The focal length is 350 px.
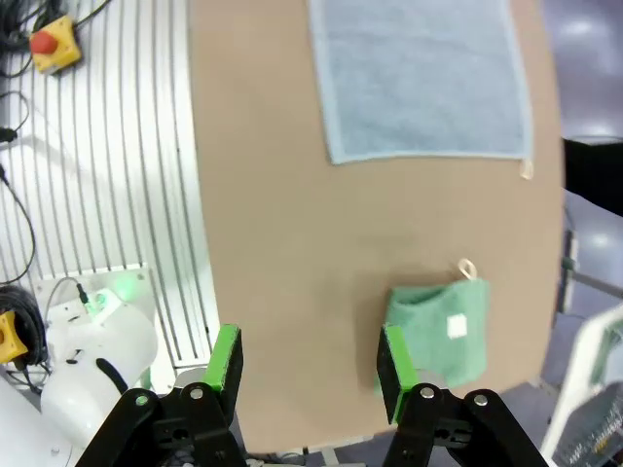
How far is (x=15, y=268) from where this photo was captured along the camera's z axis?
0.481 metres

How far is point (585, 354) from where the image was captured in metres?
0.643

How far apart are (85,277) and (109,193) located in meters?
0.151

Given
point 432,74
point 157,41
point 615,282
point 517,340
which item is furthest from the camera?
point 615,282

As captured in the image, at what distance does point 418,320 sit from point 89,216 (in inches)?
20.96

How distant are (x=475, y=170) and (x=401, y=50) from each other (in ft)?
0.663

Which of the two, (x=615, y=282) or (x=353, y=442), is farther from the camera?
(x=615, y=282)

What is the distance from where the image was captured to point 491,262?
1.661ft

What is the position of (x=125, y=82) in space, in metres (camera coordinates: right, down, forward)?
(-0.303, -0.254, 0.473)

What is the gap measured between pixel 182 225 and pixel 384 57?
1.281ft

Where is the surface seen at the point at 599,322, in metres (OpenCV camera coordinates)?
(0.690, 0.199, 0.632)

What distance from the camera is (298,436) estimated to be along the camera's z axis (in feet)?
1.635

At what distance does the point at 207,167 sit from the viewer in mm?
399

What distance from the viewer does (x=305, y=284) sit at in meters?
0.450

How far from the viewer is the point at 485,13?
43.2 cm

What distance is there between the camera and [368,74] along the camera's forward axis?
41.6cm

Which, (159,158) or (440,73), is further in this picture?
(159,158)

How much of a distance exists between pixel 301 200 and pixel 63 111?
17.19 inches

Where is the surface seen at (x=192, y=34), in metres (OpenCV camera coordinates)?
(-0.148, -0.251, 0.363)

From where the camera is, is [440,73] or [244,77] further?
[440,73]

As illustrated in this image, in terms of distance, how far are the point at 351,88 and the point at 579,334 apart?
74.1 centimetres

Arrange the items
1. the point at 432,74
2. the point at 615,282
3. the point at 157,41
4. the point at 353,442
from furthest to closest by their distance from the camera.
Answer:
the point at 615,282
the point at 353,442
the point at 157,41
the point at 432,74

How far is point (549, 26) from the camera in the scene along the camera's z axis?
55.76 inches
